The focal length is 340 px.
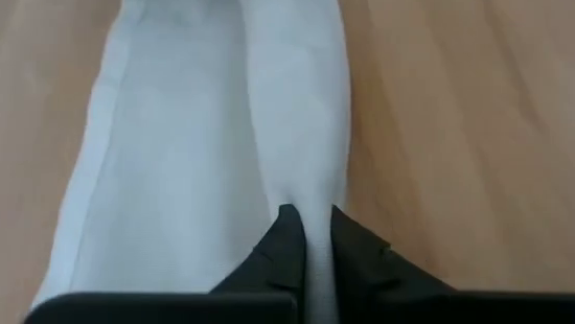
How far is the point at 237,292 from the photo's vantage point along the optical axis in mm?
56

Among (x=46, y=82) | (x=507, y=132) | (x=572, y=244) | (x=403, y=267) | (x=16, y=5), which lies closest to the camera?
(x=403, y=267)

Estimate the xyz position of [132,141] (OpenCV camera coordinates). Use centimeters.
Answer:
(-7.3, -1.0, 15.7)

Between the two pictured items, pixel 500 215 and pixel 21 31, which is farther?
pixel 21 31

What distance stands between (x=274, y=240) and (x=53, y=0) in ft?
0.79

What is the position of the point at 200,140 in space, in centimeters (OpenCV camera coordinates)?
(-3.9, -1.0, 15.0)

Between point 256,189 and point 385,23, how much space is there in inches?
4.08

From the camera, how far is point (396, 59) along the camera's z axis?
156mm

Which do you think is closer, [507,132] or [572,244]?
[572,244]

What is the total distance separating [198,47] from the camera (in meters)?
0.17

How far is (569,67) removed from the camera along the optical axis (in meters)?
0.14

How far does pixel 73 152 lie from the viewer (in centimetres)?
16.1

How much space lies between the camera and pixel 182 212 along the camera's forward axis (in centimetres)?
13.8

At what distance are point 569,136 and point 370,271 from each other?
0.378ft

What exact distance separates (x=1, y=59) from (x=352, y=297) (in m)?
0.24

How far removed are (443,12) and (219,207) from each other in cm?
13.9

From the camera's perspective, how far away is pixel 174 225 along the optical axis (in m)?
0.14

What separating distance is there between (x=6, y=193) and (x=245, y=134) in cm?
11.9

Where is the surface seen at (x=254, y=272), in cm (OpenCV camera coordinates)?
(-0.6, 2.1, 6.4)

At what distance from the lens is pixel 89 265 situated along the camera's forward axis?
0.13 m

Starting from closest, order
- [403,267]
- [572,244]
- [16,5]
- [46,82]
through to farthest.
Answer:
[403,267], [572,244], [46,82], [16,5]

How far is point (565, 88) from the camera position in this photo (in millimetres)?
138

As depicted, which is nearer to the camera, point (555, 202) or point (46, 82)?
point (555, 202)
